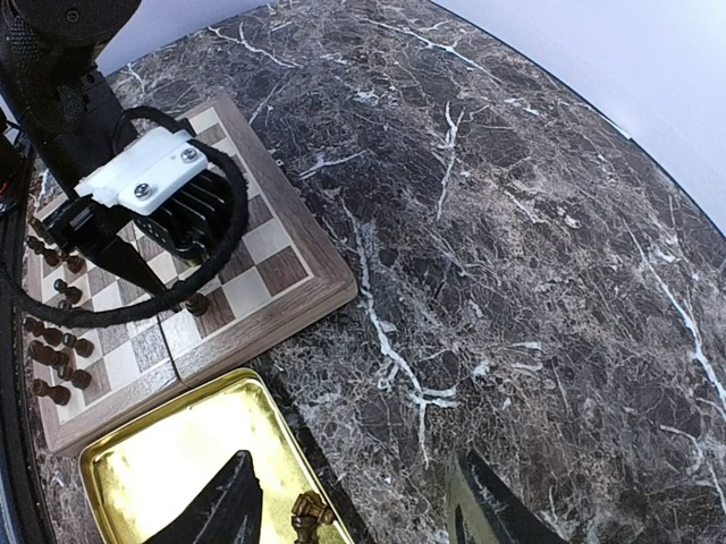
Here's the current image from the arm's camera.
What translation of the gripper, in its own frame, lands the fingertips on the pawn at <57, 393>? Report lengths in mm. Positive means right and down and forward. [-231, 98, 106]
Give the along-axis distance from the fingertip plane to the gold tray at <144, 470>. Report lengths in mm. 86
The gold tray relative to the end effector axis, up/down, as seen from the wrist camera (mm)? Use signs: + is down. 147
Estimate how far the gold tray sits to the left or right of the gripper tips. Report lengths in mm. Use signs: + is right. -155
